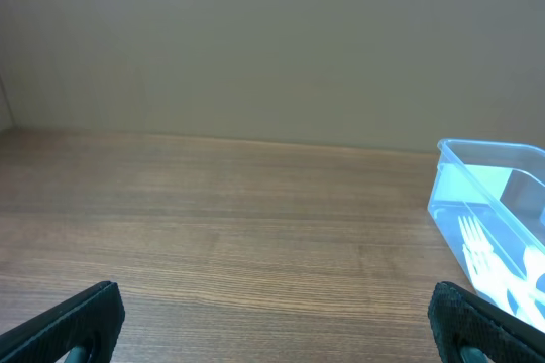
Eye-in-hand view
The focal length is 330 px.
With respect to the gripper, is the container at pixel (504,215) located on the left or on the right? right
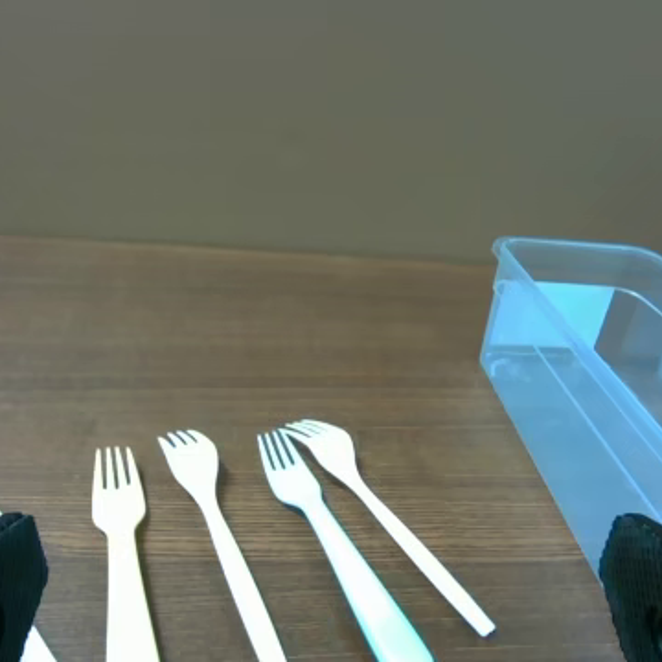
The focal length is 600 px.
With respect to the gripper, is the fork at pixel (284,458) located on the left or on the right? left
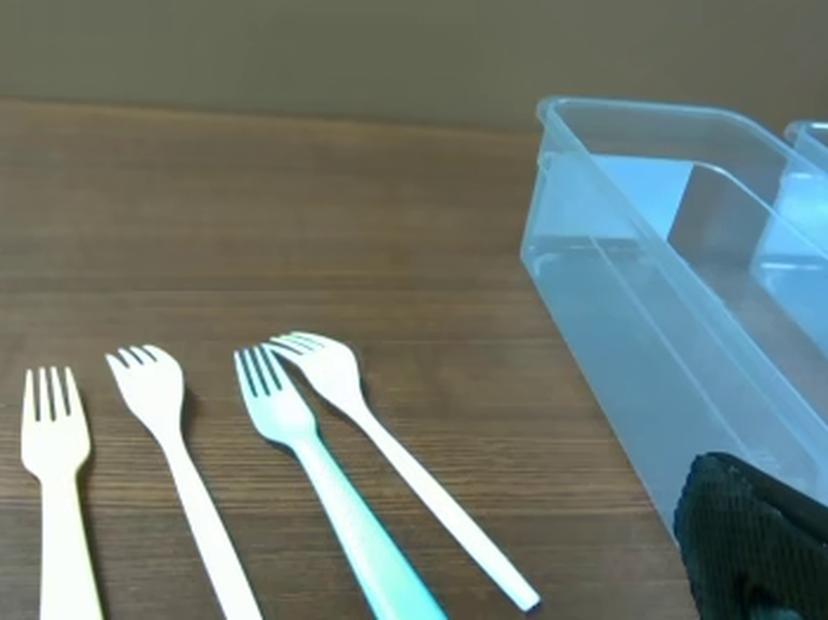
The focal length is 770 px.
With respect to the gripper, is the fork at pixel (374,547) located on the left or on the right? right
